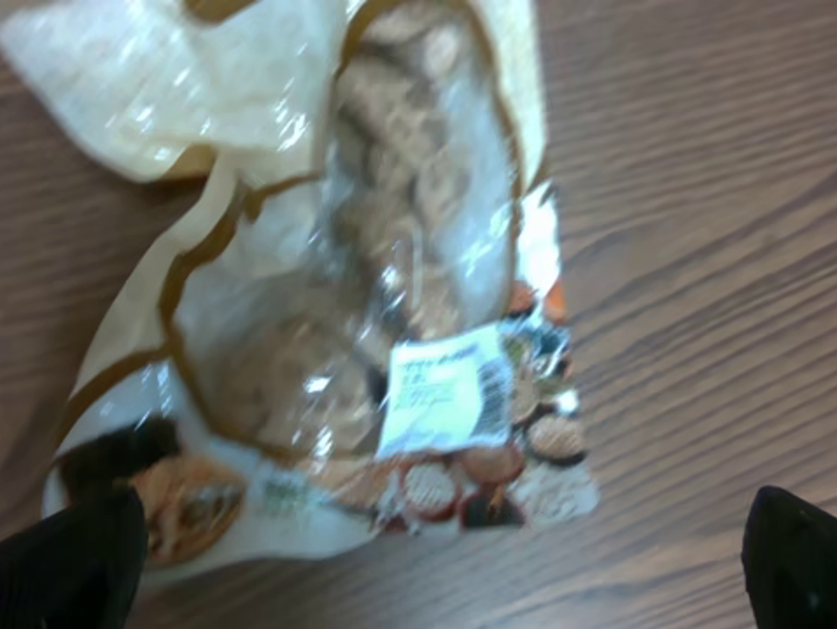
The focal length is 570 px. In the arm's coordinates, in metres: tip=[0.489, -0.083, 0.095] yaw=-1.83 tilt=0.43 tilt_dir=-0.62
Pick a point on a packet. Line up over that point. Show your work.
Packet: pixel (323, 400)
Where the gripper would land: (397, 428)
Gap right in the picture ≈ -0.020 m
Gap up in the picture ≈ 0.008 m
Picture right, in the arm's axes = (cos(yaw), sin(yaw)) = (cos(-1.83), sin(-1.83)) = (-0.256, -0.967)
Picture up, in the arm's axes = (-sin(yaw), cos(yaw)) = (0.967, -0.256)
Move = gap right × picture right + gap up × picture up = -0.020 × (-0.256, -0.967) + 0.008 × (0.967, -0.256) = (0.013, 0.017) m
New position = tip + move = (0.489, -0.083) + (0.013, 0.017) = (0.502, -0.066) m
Distance to move = √(0.013² + 0.017²) = 0.021 m
Already lined up (within 0.02 m)? 0.021 ≥ 0.02, so no
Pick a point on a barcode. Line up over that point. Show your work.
Barcode: pixel (494, 377)
Where the gripper would land: (397, 428)
Gap right in the picture ≈ 0.030 m
Gap up in the picture ≈ 0.010 m
Picture right, in the arm's axes = (cos(yaw), sin(yaw)) = (cos(-1.83), sin(-1.83)) = (-0.256, -0.967)
Picture up, in the arm's axes = (-sin(yaw), cos(yaw)) = (0.967, -0.256)
Move = gap right × picture right + gap up × picture up = 0.030 × (-0.256, -0.967) + 0.010 × (0.967, -0.256) = (0.002, -0.032) m
New position = tip + move = (0.489, -0.083) + (0.002, -0.032) = (0.491, -0.115) m
Distance to move = √(0.002² + (-0.032)²) = 0.032 m
Already lined up (within 0.02 m)? 0.032 ≥ 0.02, so no
